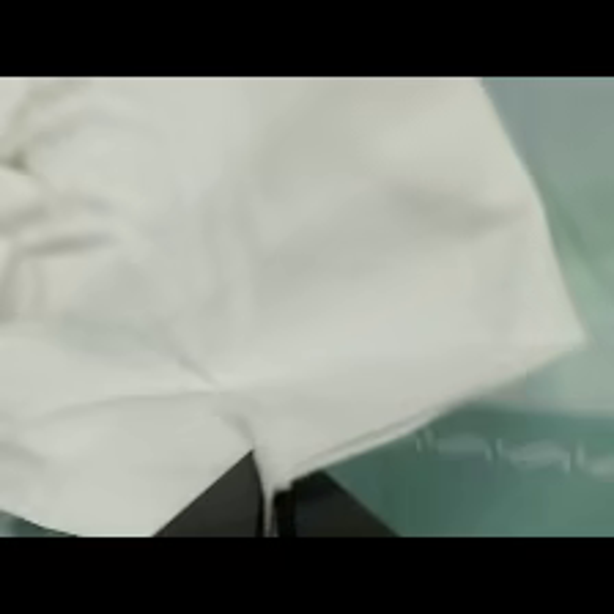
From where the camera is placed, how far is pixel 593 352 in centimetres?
26.9

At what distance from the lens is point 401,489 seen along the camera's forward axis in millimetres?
335

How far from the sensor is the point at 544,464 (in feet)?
0.961

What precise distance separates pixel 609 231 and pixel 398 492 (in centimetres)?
16.5

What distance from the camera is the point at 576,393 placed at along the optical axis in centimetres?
27.7

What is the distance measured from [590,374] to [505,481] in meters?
0.067

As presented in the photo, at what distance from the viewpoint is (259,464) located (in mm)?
178

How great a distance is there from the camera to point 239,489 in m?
0.158

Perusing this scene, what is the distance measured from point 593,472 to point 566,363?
52 millimetres

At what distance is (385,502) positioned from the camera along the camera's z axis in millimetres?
342

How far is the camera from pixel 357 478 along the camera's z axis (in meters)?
0.349

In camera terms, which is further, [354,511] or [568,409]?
[568,409]

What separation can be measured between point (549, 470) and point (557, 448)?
12 millimetres

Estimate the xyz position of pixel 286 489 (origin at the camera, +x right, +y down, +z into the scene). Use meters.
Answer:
(0.005, 0.040, 0.170)

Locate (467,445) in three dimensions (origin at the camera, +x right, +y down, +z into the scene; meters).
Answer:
(0.099, 0.052, 0.311)

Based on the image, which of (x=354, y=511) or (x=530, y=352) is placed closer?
(x=354, y=511)

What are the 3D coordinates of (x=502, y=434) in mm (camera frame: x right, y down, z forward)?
(113, 45, 300)

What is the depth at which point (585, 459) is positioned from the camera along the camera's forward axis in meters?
0.282

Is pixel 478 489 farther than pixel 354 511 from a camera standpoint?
Yes

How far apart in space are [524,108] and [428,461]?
172mm

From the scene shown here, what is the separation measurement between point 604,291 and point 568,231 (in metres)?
0.029
